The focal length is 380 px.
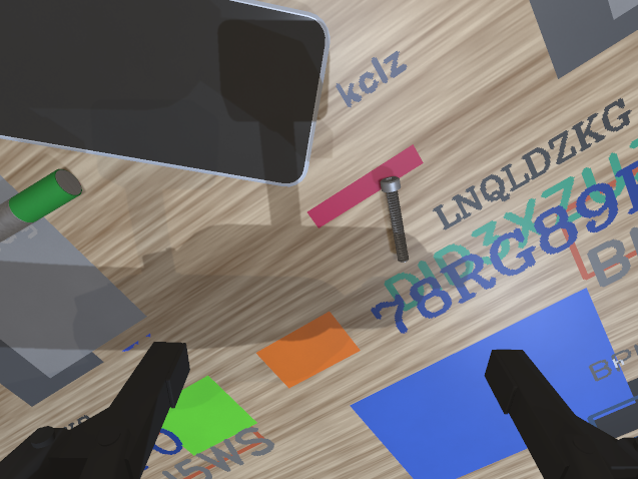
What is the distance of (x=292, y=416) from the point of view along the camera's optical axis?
0.827ft

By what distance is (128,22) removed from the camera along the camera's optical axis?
151 millimetres

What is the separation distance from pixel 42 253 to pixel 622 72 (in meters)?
0.292

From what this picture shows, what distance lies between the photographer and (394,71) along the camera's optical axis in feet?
0.552

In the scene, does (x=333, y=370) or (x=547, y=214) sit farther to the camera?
(x=333, y=370)

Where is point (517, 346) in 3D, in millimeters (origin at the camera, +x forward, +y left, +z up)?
(233, -121, -65)

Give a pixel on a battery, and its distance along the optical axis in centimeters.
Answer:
[37, 201], 17.4 centimeters

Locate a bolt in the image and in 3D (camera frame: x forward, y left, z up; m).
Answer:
[396,215], at (0.189, -0.038, 0.012)

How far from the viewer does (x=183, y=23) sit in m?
0.152

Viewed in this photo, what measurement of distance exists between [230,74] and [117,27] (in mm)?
46

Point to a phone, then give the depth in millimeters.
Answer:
(165, 82), 160 millimeters

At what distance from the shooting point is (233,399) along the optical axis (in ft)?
0.803

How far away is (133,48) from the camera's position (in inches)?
6.10

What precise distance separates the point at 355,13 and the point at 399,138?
0.183 feet

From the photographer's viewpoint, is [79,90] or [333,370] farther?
[333,370]

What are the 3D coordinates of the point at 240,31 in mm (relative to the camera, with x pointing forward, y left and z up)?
(153, 31, 83)

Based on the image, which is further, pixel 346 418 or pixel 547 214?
pixel 346 418

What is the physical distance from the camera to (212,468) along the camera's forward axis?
27.1cm

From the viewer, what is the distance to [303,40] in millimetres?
155
